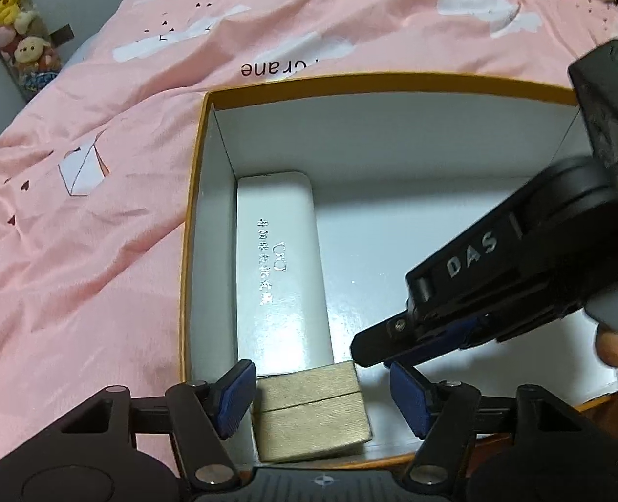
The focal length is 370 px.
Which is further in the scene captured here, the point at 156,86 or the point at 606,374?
the point at 156,86

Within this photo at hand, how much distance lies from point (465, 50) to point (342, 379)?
0.438m

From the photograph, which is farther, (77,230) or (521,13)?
(521,13)

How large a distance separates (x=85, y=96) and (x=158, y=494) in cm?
47.5

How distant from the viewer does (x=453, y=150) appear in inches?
10.94

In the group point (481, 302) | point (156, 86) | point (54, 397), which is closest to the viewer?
point (481, 302)

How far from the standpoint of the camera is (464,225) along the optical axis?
289 millimetres

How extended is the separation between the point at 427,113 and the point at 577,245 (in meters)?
0.174

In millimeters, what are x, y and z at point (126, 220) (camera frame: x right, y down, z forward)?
(-136, -25, 248)

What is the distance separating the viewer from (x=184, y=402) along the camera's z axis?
86mm

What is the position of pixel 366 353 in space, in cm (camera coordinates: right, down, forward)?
(3.2, 5.7, 19.8)

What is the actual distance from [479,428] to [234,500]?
0.229ft

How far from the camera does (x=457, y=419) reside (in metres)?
0.076

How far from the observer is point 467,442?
2.62 inches

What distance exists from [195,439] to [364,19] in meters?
0.514

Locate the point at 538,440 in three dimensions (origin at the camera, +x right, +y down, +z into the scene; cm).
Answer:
(4.9, 3.9, 5.8)

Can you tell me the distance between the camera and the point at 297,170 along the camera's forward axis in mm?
288

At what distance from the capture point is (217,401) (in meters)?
0.098

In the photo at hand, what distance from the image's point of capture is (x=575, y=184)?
0.088m

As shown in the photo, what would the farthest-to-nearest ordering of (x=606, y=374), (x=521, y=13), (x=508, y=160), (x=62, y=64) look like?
1. (x=62, y=64)
2. (x=521, y=13)
3. (x=508, y=160)
4. (x=606, y=374)

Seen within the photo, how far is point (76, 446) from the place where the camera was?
0.057 m

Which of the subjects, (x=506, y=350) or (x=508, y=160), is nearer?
(x=506, y=350)

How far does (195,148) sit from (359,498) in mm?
182
